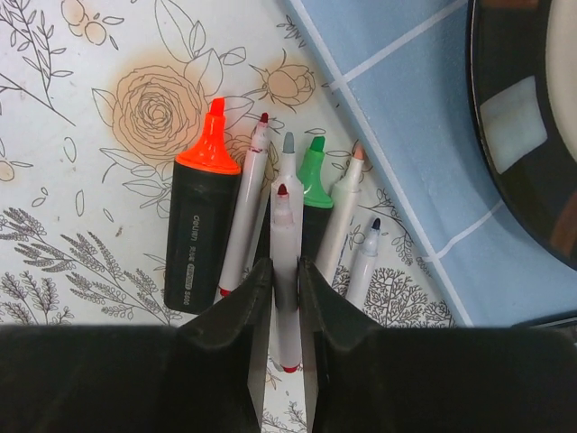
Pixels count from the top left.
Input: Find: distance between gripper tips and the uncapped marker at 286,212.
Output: The fingertips are 3.5 centimetres from the uncapped marker at 286,212.
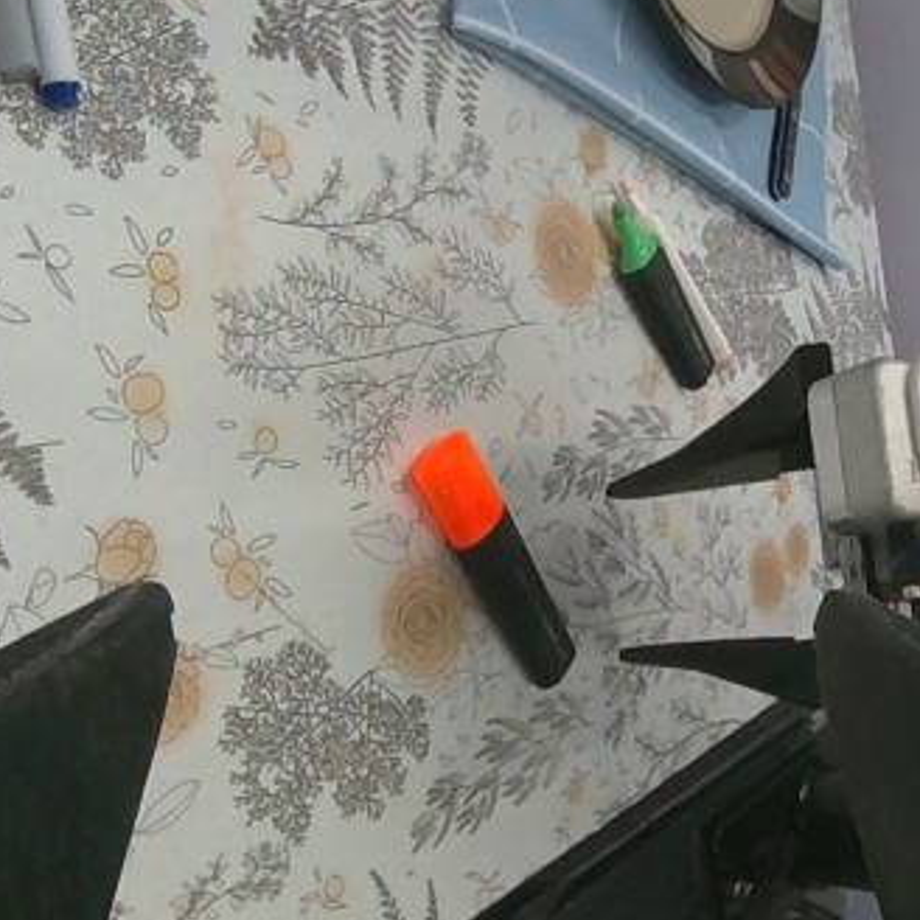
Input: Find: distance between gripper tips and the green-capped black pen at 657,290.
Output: The fingertips are 36.2 centimetres from the green-capped black pen at 657,290.
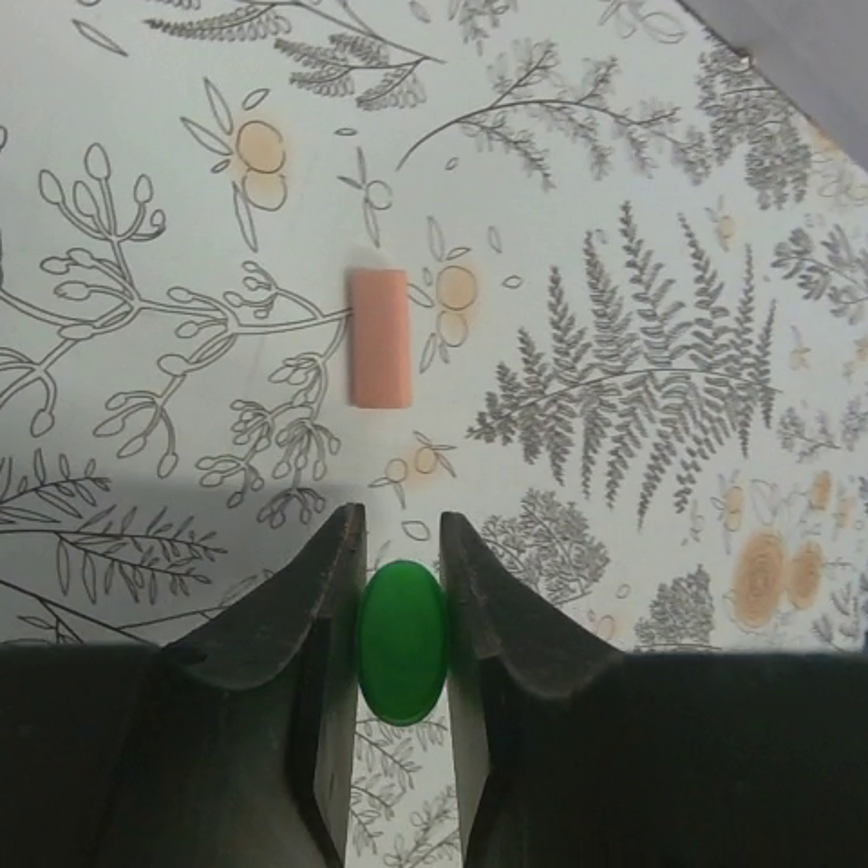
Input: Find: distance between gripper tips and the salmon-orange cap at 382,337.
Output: The fingertips are 4.2 centimetres from the salmon-orange cap at 382,337.
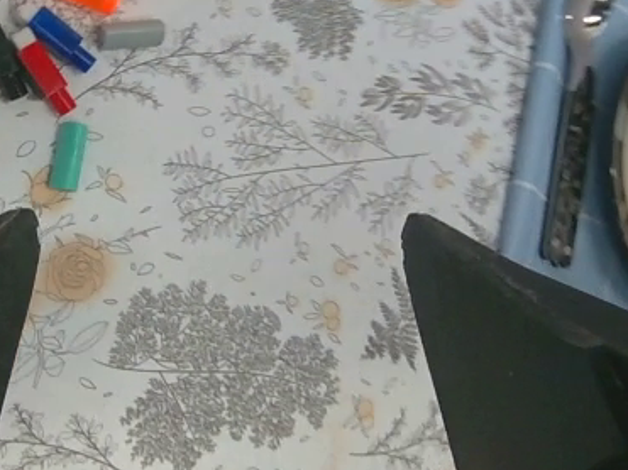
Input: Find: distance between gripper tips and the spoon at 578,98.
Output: The fingertips are 38.6 centimetres from the spoon at 578,98.
